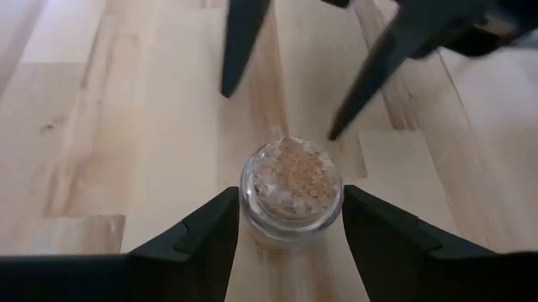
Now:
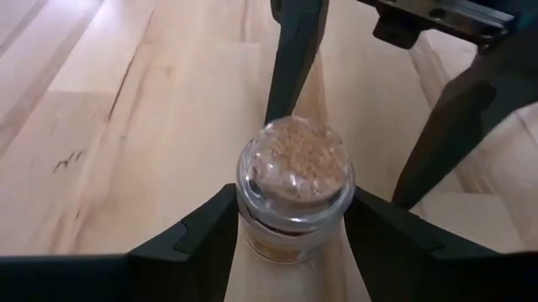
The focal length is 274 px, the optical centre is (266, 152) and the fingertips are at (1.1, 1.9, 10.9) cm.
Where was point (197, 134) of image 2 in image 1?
[166, 96]
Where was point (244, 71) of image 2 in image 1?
[206, 36]
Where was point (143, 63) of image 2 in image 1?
[109, 33]
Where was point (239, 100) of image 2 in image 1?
[203, 63]
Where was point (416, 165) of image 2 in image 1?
[344, 103]
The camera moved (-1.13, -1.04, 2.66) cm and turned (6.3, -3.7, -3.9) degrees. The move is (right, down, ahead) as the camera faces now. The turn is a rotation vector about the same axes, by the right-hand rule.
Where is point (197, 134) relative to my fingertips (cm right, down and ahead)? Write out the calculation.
In image 1: (166, 96)
Lens distortion: small, but the shift is too small to rely on once the turn is undone
Depth ≈ 15.8 cm
Right of the camera = (x − centre x) × depth / focal length = (197 − 266) × 15.8 / 274 = -4.0 cm
Down from the camera = (y − centre y) × depth / focal length = (134 − 152) × 15.8 / 274 = -1.0 cm
Offset = (right, down, depth) − fingertips = (-4.0, -1.0, 15.8) − (1.1, 1.9, 10.9) = (-5.1, -2.9, 4.9) cm
Between the fingers? no
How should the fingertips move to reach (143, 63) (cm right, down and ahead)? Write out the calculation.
In image 1: (109, 33)
Lens distortion: small
Without the rotation = (109, 33) rotated by (-6.3, 3.7, 3.9) degrees = (144, 62)
Parallax in x = 144 − 143 = 1 px, too small to triangulate
Depth ≈ 18.9 cm
Right of the camera = (x − centre x) × depth / focal length = (143 − 266) × 18.9 / 274 = -8.5 cm
Down from the camera = (y − centre y) × depth / focal length = (63 − 152) × 18.9 / 274 = -6.1 cm
Offset = (right, down, depth) − fingertips = (-8.5, -6.1, 18.9) − (1.1, 1.9, 10.9) = (-9.6, -8.0, 8.0) cm
Between the fingers? no
